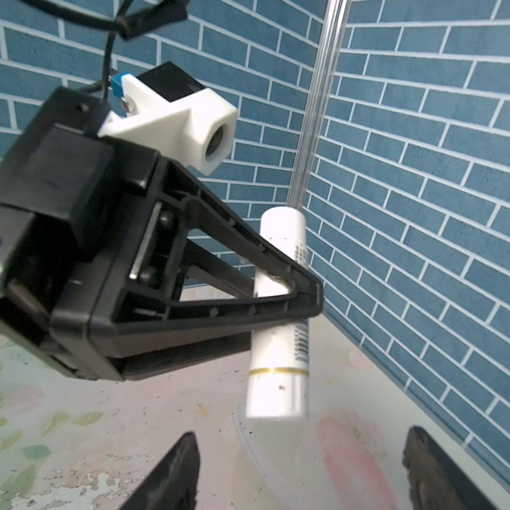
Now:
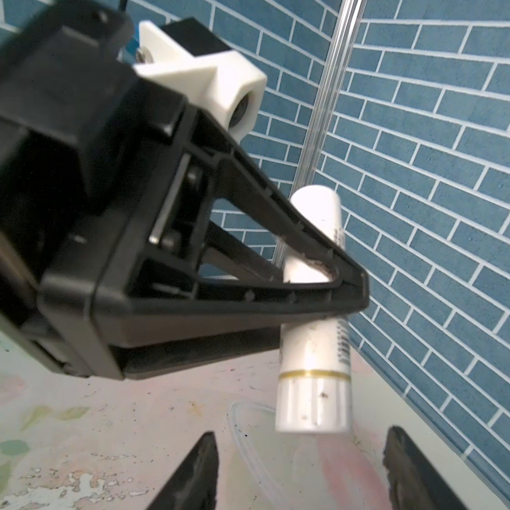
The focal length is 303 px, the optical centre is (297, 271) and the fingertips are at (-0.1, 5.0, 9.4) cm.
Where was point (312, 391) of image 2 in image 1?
[272, 385]
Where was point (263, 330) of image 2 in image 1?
[235, 336]
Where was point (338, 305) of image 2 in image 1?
[293, 313]
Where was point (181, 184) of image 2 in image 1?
[154, 228]
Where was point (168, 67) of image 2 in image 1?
[147, 118]
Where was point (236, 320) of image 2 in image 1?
[206, 332]
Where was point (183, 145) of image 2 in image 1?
[155, 195]
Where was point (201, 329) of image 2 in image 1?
[178, 340]
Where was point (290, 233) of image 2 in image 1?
[252, 254]
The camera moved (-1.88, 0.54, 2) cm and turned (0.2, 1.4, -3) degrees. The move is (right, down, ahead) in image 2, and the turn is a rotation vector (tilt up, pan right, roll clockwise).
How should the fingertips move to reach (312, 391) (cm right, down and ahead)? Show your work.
Match in image 1: (272, 385)
Lens distortion: small
With the camera's turn undone = (272, 385) rotated by (-0.2, -1.4, 3) degrees = (259, 385)
Disparity in x = 259 − 312 = -53 px
Pixels from centre = 259 − 297 = -38 px
Depth = (focal length × move right − pixels from centre × move ahead) / disparity = (303 × (-1.88) − (-38) × 2) / (-53) = (-569.64 − (-76)) / (-53) = -493.64 / (-53) = 9.3 cm
Right of the camera ≈ 0.4 cm
Down from the camera ≈ 3.4 cm
Offset = (right, down, depth) − fingertips = (0.4, 3.4, 9.3) − (-0.1, 5.0, 9.4) = (0.5, -1.6, -0.1) cm
Between the fingers? maybe
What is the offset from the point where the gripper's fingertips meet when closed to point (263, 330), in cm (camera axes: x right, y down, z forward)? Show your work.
Match in image 1: (235, 336)
Lens distortion: small
With the camera's turn undone = (235, 336) rotated by (-0.2, -1.4, 3) degrees = (224, 334)
Disparity in x = 224 − 263 = -39 px
Pixels from centre = 224 − 297 = -73 px
Depth = (focal length × move right − pixels from centre × move ahead) / disparity = (303 × (-1.88) − (-73) × 2) / (-39) = (-569.64 − (-146)) / (-39) = -423.64 / (-39) = 10.9 cm
Right of the camera = (x − centre x) × depth / focal length = (263 − 297) × 10.9 / 303 = -1.2 cm
Down from the camera = (y − centre y) × depth / focal length = (330 − 271) × 10.9 / 303 = 2.1 cm
Offset = (right, down, depth) − fingertips = (-1.2, 2.1, 10.9) − (-0.1, 5.0, 9.4) = (-1.1, -2.9, 1.5) cm
Between the fingers? no
